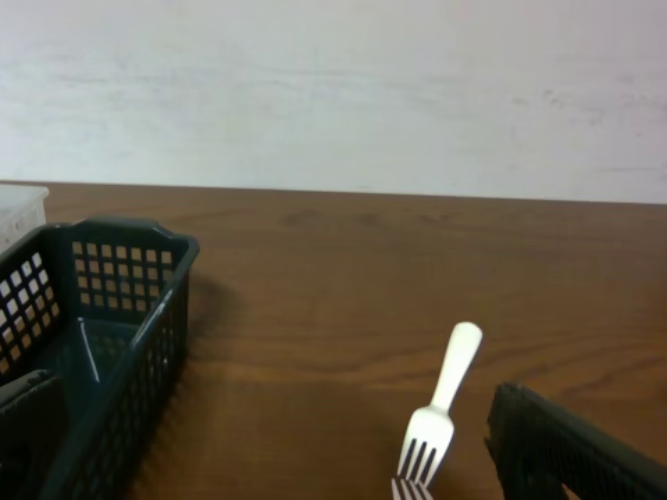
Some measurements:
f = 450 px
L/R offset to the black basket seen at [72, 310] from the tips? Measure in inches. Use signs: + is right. -6.6
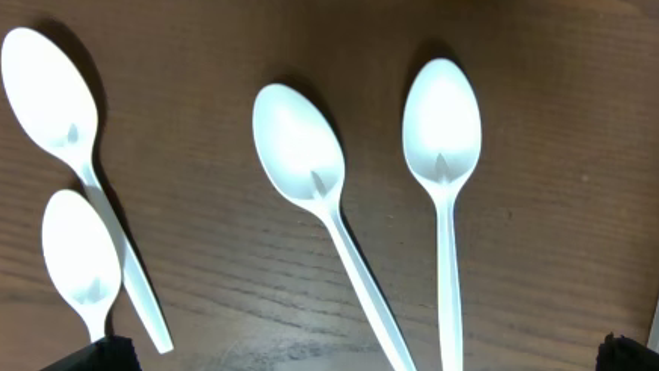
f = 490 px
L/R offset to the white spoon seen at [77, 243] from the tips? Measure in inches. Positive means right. -5.4
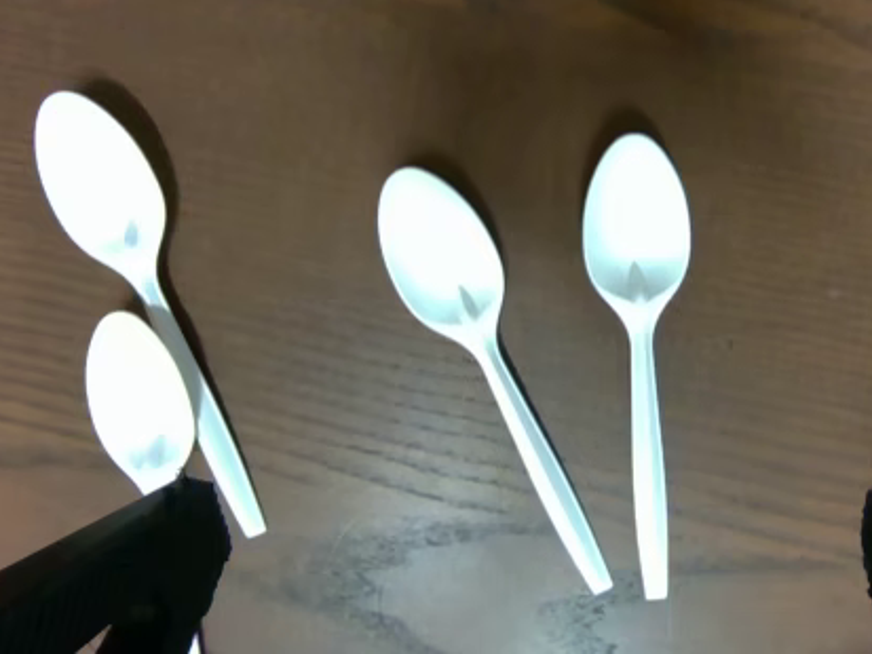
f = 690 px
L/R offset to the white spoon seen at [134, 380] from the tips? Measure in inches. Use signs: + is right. -5.5
